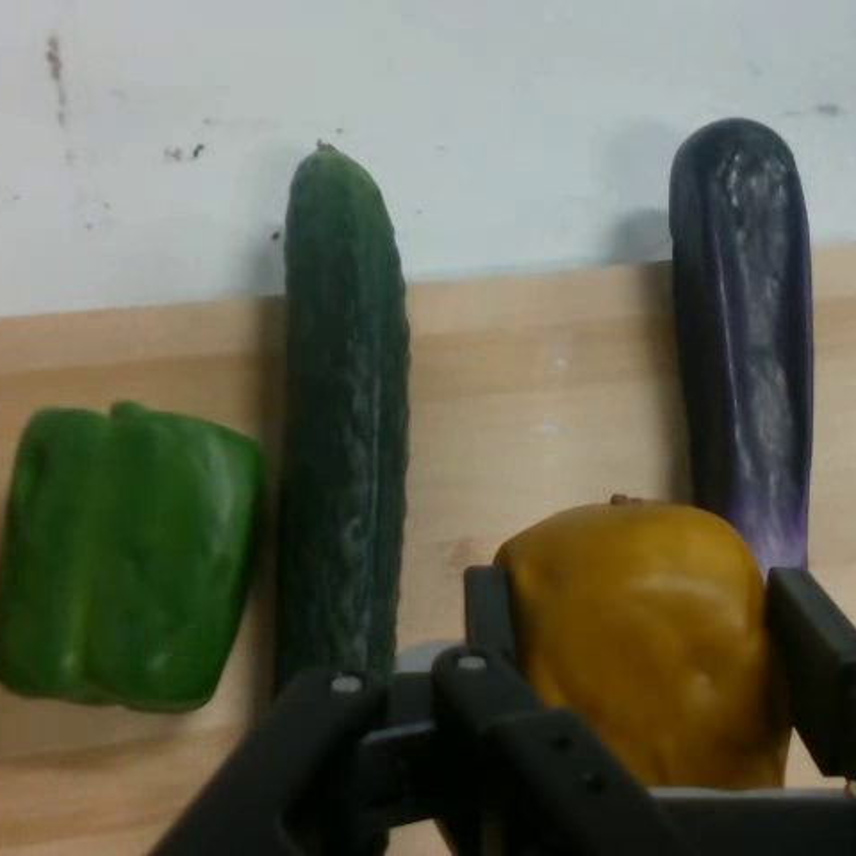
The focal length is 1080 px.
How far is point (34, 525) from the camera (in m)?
0.27
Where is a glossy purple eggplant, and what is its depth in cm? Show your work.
Pixel: (737, 213)
Edges: (679, 350), (812, 343)
Apparent size = √((812 − 679)² + (350 − 343)²) = 133 px
Physical size ≈ 4.2 cm
Depth = focal length × physical size ÷ apparent size = 1080 × 4.2 ÷ 133 = 34.1 cm
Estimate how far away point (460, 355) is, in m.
0.36
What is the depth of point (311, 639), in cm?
28.9
